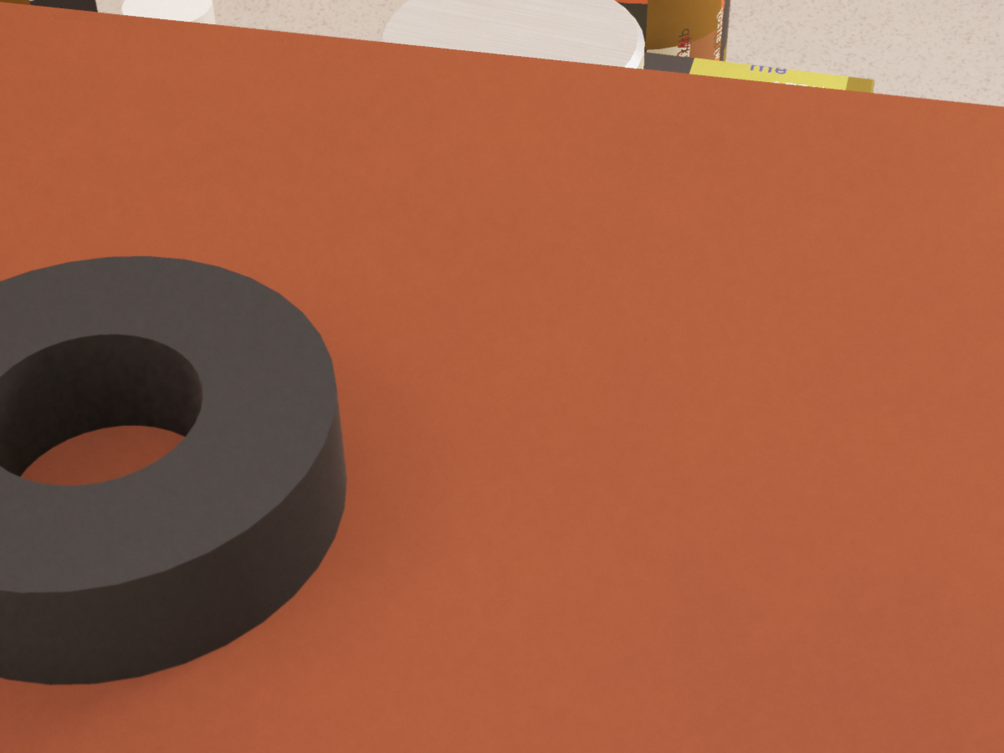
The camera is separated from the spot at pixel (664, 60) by 0.60 metres.
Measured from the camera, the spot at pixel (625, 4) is 0.60 metres away.
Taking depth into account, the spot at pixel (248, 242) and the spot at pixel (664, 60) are 0.33 metres apart.
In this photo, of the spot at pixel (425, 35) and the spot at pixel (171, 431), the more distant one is the spot at pixel (425, 35).
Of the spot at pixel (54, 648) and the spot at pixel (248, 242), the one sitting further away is the spot at pixel (248, 242).
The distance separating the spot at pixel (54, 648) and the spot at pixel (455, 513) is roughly 0.06 metres.
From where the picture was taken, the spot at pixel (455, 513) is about 0.25 metres away.
